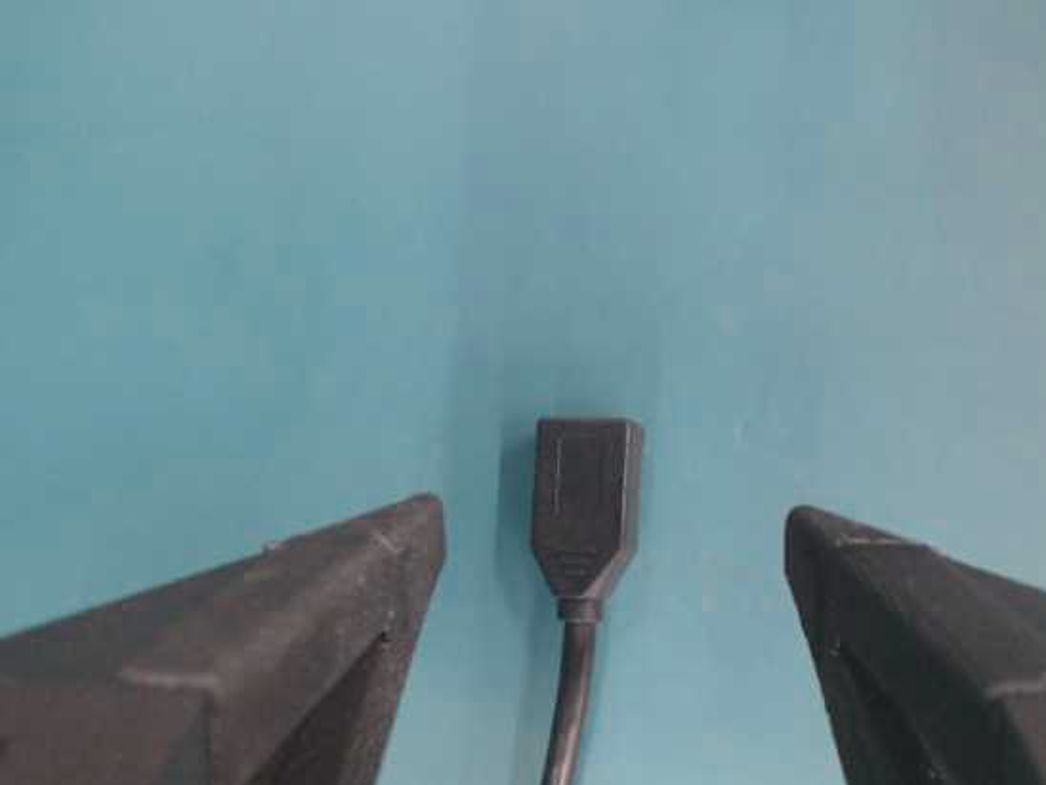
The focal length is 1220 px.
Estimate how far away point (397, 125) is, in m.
0.226
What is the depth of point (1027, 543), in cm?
21.7
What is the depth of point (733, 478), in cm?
22.0
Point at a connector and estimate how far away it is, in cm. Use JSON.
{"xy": [586, 459], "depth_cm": 21.0}
